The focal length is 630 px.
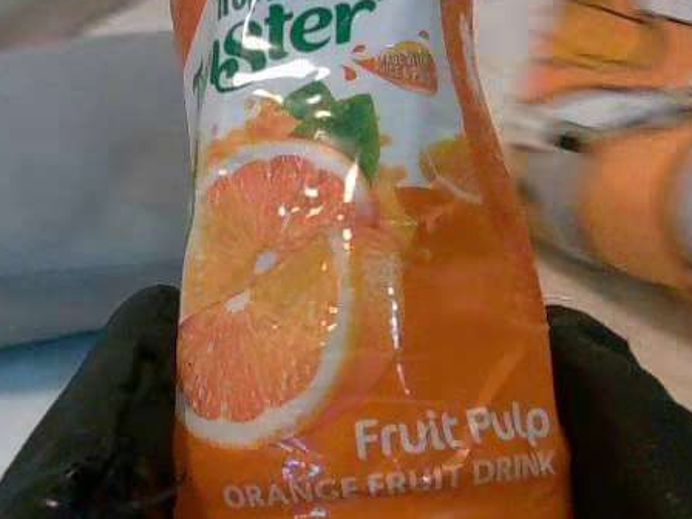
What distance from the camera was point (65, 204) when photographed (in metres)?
0.259

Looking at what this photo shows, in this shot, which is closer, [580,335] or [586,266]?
[580,335]

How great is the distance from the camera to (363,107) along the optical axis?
7.8 centimetres

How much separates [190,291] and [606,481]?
50 millimetres

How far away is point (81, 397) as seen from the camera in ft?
0.212

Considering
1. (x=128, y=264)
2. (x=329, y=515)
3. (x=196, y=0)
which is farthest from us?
(x=128, y=264)

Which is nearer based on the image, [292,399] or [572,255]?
[292,399]

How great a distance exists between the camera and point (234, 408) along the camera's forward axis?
0.066 m

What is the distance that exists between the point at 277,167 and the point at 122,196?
200mm

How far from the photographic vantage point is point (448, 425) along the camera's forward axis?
0.064 meters

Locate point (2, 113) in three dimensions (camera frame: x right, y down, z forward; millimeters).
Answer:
(-164, -70, 289)

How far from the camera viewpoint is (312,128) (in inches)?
3.07

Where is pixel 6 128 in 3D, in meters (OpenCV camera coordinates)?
(-0.157, -0.061, 0.281)

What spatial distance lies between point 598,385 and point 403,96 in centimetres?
4.0

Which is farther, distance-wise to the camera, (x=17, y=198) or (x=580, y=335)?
(x=17, y=198)

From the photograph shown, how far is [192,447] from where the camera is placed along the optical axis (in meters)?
0.068

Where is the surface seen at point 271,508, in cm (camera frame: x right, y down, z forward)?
(-0.8, 2.5, 6.3)

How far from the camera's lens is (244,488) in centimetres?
6.4

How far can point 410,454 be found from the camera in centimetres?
6.3

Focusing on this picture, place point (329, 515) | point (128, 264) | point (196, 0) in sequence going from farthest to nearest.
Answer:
point (128, 264) → point (196, 0) → point (329, 515)

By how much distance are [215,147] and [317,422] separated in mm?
39

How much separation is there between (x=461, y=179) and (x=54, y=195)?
232mm
